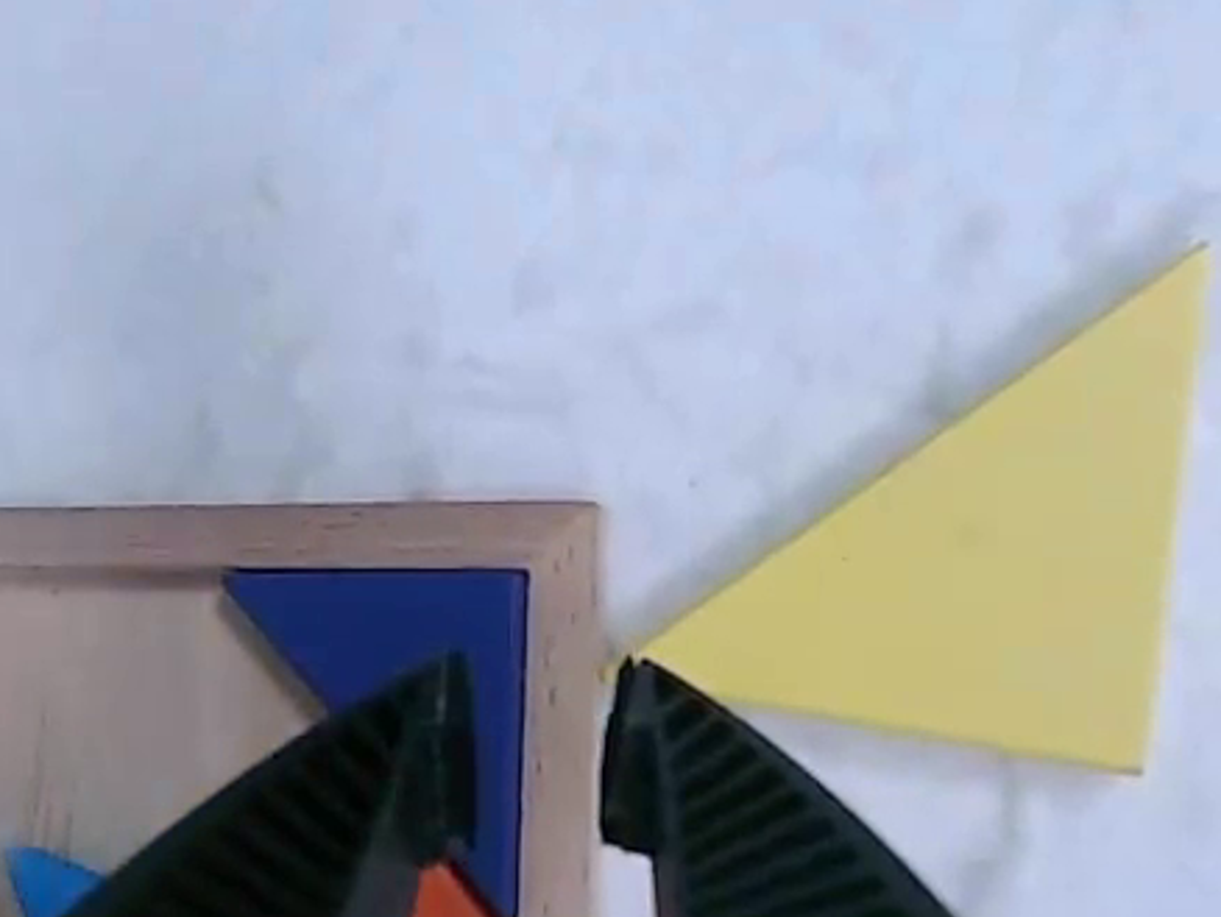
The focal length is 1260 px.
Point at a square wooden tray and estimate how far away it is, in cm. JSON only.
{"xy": [65, 687], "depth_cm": 20.7}
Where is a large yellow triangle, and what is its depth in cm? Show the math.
Position in the image: (974, 603)
Endpoints: (920, 449), (1141, 758)
Size in pixels = √((1141 − 920)² + (758 − 449)²) = 380 px
True size ≈ 4.7 cm
Depth = focal length × true size ÷ size in pixels = 1260 × 4.7 ÷ 380 = 15.6 cm
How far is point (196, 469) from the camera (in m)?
0.21
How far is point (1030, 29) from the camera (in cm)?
18.4
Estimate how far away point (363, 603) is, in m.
0.19
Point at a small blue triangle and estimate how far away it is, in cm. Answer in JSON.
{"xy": [349, 625], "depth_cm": 18.8}
